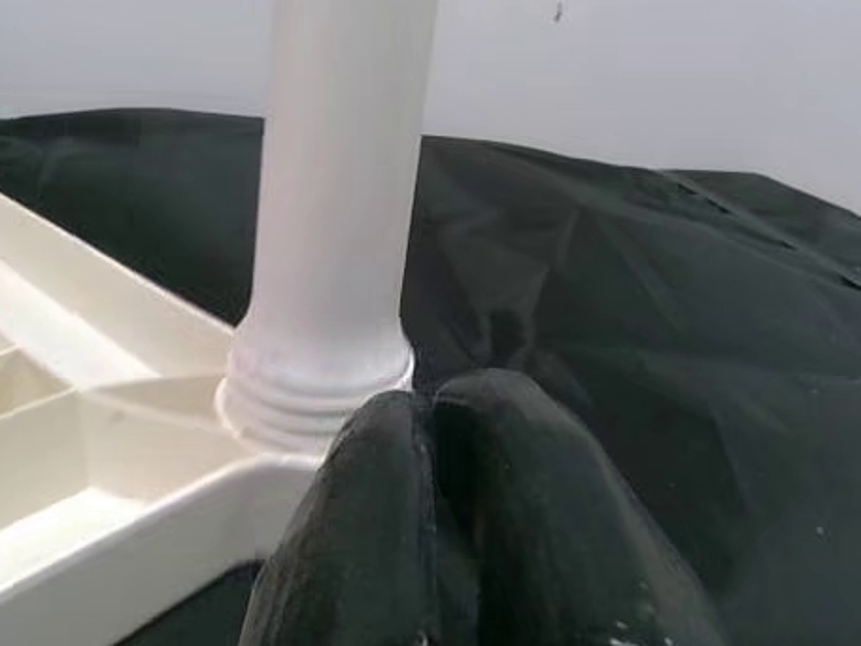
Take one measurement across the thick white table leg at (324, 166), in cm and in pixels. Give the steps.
Actual span ≈ 3.3 cm
Opposite edges: (263, 159), (415, 178)
Apparent span = √((415 - 263)² + (178 - 159)²) = 153 px
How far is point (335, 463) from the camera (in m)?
0.078
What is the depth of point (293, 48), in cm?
14.6
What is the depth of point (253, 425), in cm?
16.9
